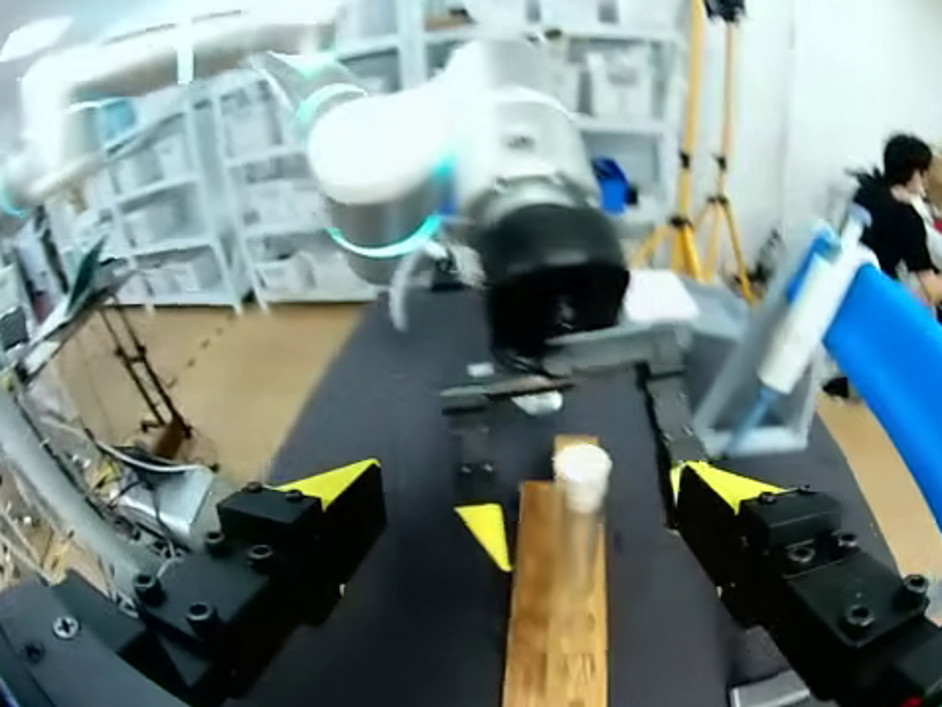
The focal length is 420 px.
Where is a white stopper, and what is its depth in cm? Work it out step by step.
Location: (585, 467)
Edges: (557, 478), (607, 478)
Size in pixels = 607 − 557 = 50 px
Actual size ≈ 2.1 cm
Distance = focal length × actual size / size in pixels = 420 × 2.1 / 50 = 17.6 cm
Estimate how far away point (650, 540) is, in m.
0.340
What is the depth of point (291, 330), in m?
2.028
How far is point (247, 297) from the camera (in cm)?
236.6
